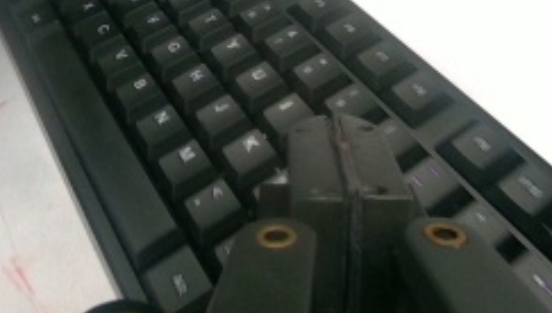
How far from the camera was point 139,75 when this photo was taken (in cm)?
18.5

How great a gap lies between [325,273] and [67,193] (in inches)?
5.20

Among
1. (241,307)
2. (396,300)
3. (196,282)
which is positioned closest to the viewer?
(241,307)

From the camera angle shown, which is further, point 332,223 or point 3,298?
point 3,298

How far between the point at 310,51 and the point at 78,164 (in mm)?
92

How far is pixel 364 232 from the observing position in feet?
0.253

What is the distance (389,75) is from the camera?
172 mm

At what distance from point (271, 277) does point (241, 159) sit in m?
0.097

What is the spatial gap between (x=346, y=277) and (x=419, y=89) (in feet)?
0.338

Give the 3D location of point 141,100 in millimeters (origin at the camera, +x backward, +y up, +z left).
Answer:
(-175, 20, 48)

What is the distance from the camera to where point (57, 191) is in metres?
0.182

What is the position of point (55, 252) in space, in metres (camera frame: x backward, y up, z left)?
(-0.169, -0.032, 0.074)

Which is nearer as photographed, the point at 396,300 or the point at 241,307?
the point at 241,307

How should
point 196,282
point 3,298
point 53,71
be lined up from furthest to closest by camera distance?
point 53,71 → point 3,298 → point 196,282

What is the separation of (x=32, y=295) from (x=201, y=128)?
0.076 m

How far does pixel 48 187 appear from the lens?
183mm

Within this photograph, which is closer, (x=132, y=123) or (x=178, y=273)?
(x=178, y=273)

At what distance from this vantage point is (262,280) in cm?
6.3

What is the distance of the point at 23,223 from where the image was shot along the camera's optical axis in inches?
6.92

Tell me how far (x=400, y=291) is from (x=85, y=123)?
13.6cm

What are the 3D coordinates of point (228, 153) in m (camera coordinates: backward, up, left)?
(-0.159, 0.001, 0.015)

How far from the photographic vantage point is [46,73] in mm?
191

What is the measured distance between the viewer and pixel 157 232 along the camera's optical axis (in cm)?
14.9
